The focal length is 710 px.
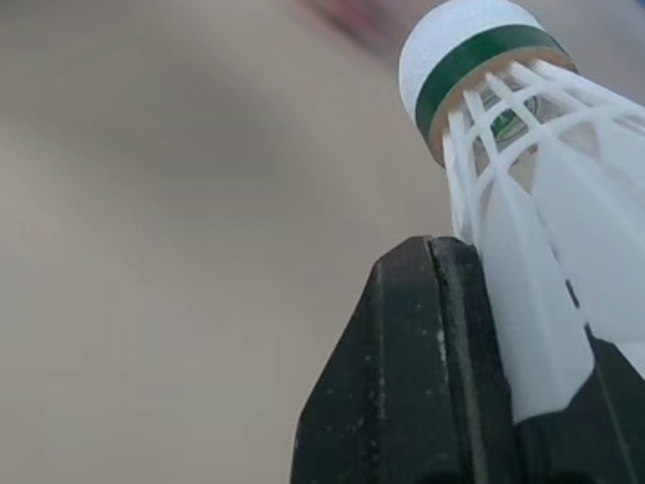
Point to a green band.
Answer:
(474, 56)

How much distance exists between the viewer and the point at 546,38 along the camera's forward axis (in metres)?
0.103

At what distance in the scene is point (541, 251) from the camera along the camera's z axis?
76mm

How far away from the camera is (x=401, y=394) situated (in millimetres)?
62

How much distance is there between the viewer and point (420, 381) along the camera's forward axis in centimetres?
6.2

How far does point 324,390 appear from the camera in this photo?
0.218 feet

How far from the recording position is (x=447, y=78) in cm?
10.1

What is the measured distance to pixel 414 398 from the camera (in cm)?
6.1
